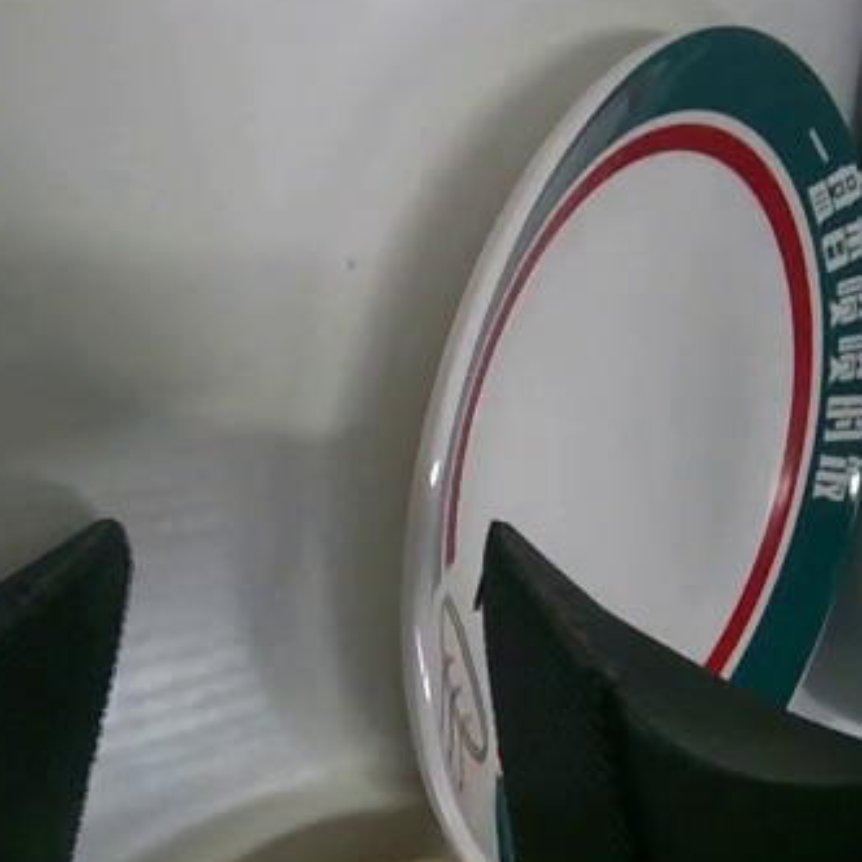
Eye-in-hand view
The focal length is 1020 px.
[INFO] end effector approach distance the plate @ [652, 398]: 0.081 m
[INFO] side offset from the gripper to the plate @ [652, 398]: right 0.082 m
